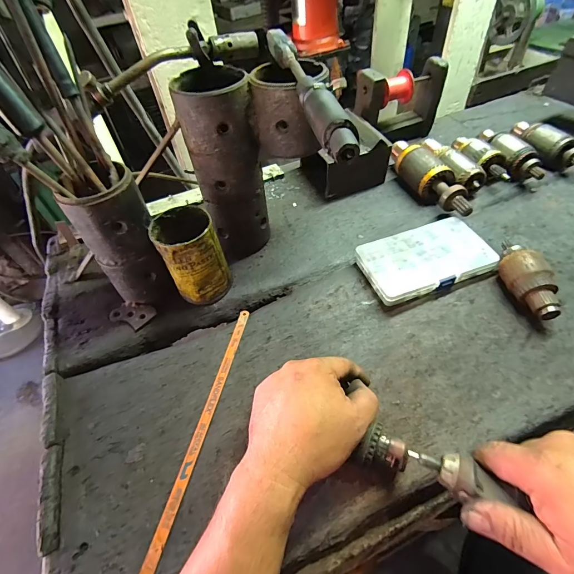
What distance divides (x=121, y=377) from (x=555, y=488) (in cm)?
41.9

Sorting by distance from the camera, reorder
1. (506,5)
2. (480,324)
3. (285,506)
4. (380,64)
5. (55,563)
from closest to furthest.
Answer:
(285,506) → (55,563) → (480,324) → (506,5) → (380,64)

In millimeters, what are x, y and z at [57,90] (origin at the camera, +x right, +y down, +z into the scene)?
(-224, -192, 328)

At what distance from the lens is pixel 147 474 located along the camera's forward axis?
1.123 ft

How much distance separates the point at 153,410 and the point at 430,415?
11.91 inches

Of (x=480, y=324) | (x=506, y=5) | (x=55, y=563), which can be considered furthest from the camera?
(x=506, y=5)

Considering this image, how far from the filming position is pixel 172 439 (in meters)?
0.362

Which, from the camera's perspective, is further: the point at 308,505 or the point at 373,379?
the point at 373,379

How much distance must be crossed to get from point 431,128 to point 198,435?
0.738 metres

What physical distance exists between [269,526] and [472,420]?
23.1 centimetres

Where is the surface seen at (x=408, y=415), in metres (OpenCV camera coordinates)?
(0.130, 0.137, 0.360)

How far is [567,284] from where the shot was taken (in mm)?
448

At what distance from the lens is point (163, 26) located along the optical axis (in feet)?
1.788

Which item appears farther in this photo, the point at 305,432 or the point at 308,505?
the point at 308,505

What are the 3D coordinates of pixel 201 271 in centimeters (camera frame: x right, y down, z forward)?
(-10.8, -2.0, 42.4)

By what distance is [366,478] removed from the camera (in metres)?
0.321

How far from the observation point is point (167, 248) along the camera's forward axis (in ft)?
1.259

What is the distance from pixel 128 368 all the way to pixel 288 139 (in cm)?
33.7

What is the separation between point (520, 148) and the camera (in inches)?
22.08

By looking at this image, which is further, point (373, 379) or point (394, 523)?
point (373, 379)

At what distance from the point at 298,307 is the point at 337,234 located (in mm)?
147

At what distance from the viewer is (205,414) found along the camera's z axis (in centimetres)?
37.1

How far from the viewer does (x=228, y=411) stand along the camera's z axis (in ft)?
1.233
